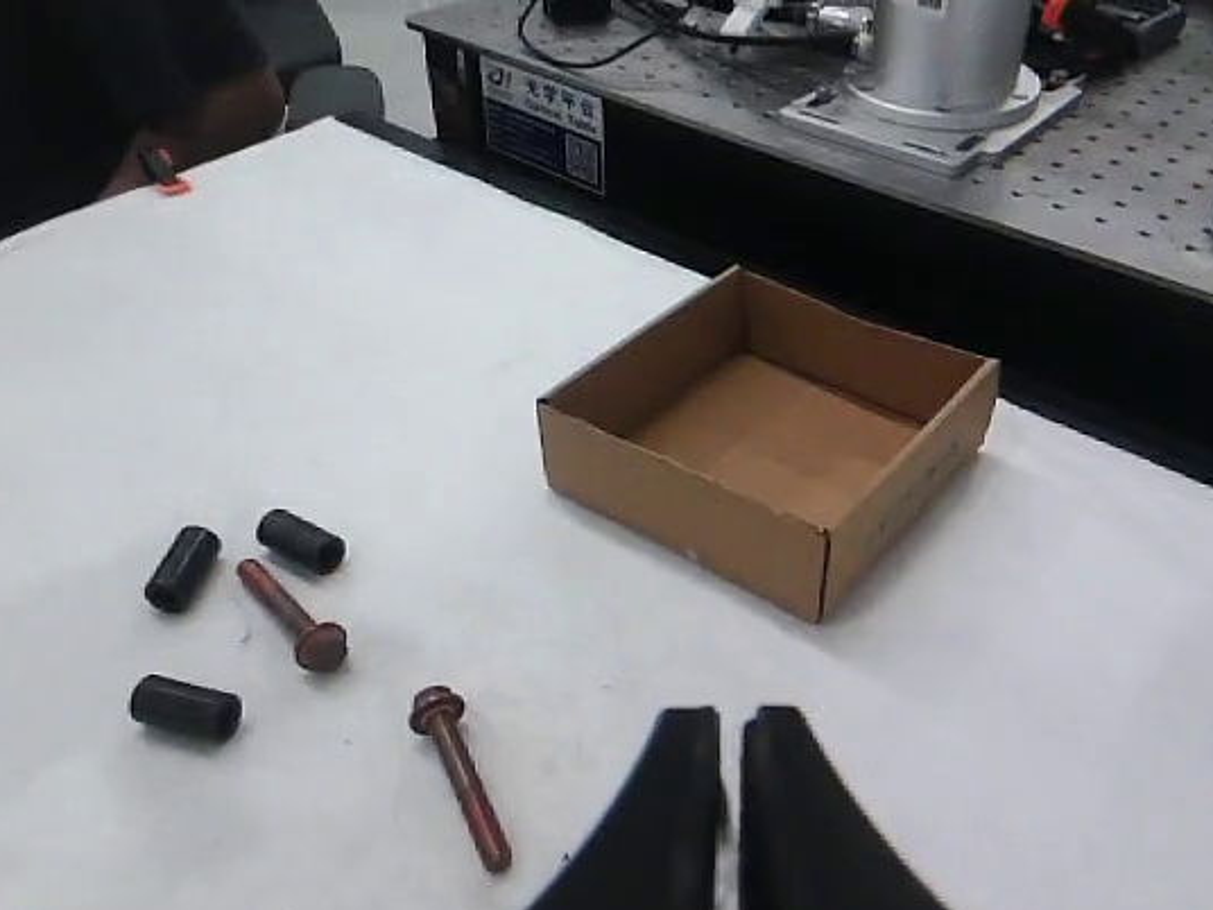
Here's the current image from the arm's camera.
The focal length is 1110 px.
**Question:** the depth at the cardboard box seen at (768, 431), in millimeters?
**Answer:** About 545 mm

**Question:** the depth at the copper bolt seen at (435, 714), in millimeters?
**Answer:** About 400 mm

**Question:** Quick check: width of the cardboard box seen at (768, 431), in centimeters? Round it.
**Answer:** About 16 cm

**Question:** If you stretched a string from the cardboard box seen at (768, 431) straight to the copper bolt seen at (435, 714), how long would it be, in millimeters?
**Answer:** About 221 mm

